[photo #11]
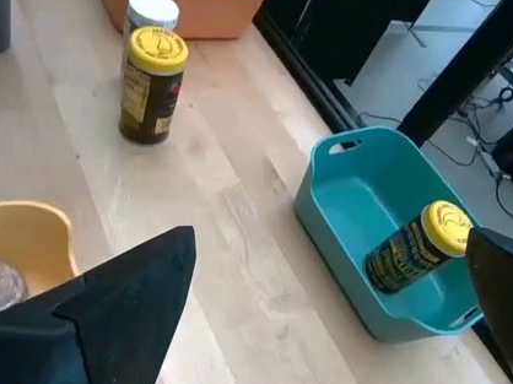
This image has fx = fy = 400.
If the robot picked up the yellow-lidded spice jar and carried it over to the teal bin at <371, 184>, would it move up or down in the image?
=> down
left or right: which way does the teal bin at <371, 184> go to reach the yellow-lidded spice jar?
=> left
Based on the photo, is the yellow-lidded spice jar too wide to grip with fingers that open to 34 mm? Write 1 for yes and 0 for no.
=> 1
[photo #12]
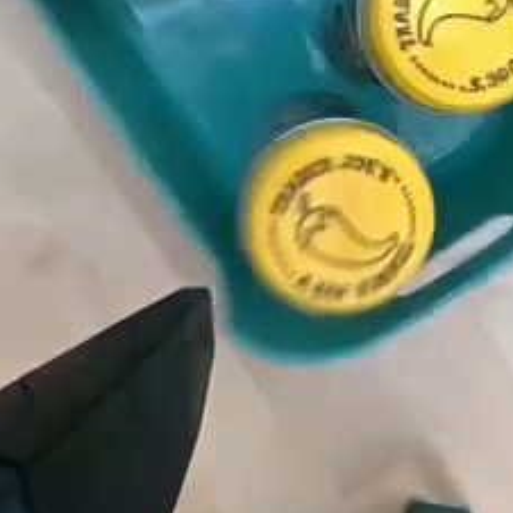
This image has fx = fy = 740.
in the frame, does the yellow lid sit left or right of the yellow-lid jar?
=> left
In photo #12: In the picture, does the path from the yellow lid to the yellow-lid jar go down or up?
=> up
